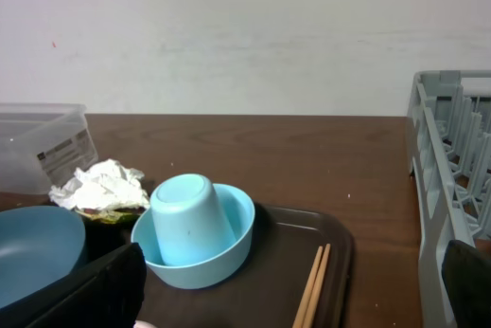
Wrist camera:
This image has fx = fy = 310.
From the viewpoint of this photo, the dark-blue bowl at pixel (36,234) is 0.34 m away.
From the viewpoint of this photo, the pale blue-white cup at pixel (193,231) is 0.26 m away.
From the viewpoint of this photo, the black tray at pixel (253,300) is 0.27 m away.
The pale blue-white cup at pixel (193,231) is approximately 0.06 m in width.
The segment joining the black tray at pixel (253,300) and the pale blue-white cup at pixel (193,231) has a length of 0.08 m.
